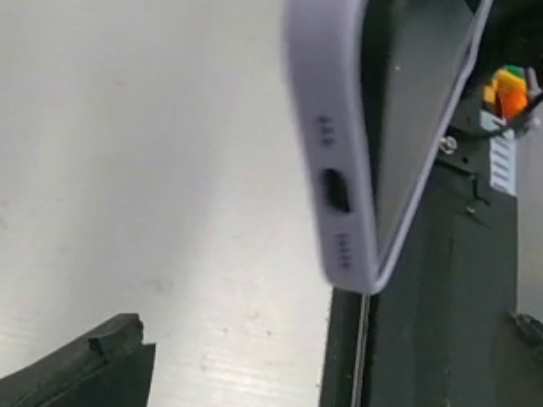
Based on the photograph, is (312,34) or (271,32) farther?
(271,32)

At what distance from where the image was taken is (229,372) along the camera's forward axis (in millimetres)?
410

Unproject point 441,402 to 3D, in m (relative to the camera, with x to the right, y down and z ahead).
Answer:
(0.118, 0.138, 0.467)

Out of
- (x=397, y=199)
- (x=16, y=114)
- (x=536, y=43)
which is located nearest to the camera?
(x=397, y=199)

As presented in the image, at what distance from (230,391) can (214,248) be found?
89mm

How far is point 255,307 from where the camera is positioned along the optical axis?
43.3cm

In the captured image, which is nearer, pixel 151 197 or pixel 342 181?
pixel 342 181

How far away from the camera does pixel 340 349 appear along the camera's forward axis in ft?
1.492

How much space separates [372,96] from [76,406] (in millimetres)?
67

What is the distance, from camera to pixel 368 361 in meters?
0.460

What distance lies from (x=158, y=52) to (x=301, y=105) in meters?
0.375

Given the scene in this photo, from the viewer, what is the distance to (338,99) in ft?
0.357

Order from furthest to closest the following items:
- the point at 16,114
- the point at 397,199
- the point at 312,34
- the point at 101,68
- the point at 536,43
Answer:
the point at 536,43, the point at 101,68, the point at 16,114, the point at 397,199, the point at 312,34

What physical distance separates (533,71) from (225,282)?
11.93 inches

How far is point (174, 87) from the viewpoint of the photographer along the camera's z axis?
1.528ft

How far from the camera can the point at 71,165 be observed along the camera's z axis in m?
0.416

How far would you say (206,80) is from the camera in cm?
47.8

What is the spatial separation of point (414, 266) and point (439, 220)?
4.8 cm

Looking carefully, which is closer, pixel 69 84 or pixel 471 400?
pixel 69 84

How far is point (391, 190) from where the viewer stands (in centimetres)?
14.0

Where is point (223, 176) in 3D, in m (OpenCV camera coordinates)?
(-0.030, -0.017, 0.457)

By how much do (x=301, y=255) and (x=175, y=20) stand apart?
182 millimetres

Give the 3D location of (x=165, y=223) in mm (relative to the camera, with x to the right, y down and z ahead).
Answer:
(-64, 13, 428)
